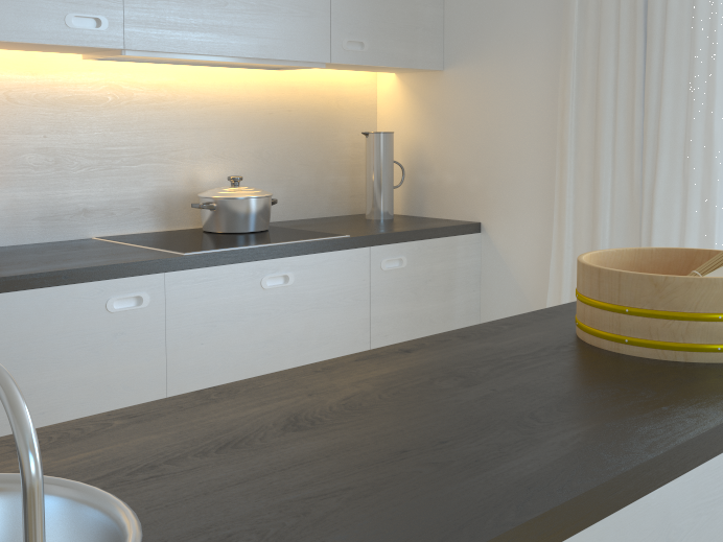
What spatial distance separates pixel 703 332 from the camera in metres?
1.45

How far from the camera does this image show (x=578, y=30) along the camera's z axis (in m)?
3.11

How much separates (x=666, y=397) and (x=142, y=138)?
236 centimetres

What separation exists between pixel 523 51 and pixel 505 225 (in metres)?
0.66

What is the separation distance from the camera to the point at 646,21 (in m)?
2.92

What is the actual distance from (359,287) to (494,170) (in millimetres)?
755

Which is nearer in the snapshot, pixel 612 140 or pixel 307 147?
pixel 612 140

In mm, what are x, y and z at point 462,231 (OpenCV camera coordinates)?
(388, -153, 3535)

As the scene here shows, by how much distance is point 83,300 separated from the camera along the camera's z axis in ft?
8.25

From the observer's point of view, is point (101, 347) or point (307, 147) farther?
point (307, 147)

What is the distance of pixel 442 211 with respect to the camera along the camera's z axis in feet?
12.3

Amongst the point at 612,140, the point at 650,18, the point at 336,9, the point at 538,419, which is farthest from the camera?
the point at 336,9

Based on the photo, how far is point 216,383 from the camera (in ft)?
9.32

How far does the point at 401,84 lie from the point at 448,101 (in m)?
0.28

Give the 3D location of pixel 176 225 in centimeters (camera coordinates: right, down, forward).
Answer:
(-66, -17, 336)

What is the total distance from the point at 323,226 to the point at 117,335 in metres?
1.10

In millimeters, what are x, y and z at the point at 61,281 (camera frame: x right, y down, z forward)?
(-780, 24, 2465)

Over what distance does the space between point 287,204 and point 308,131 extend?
1.02 ft

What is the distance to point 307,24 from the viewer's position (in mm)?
3164

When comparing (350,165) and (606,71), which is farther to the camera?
(350,165)

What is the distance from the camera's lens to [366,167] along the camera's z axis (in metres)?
3.73

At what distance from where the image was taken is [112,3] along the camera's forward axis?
2674 millimetres

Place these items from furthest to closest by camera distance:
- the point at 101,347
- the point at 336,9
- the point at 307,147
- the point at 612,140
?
the point at 307,147
the point at 336,9
the point at 612,140
the point at 101,347
